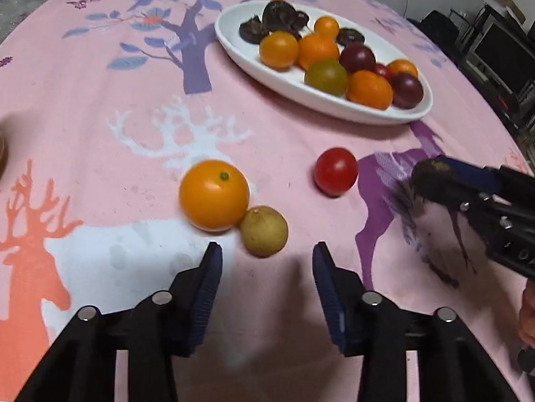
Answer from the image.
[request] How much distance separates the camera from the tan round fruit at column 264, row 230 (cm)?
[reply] 12.6 cm
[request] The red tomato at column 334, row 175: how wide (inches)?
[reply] 1.2 in
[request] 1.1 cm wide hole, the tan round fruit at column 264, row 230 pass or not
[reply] no
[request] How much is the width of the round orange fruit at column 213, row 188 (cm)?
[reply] 3.5 cm
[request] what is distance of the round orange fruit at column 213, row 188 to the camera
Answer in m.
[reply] 0.118 m
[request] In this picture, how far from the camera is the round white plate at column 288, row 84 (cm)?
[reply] 17.7 cm
